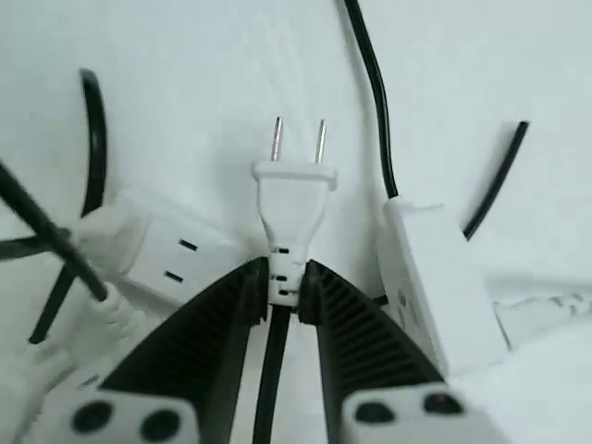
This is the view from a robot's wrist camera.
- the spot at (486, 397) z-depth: 151 millimeters.
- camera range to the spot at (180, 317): 106 millimeters.
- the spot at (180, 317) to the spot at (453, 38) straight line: 136 millimeters.
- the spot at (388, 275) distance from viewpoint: 142 millimeters.
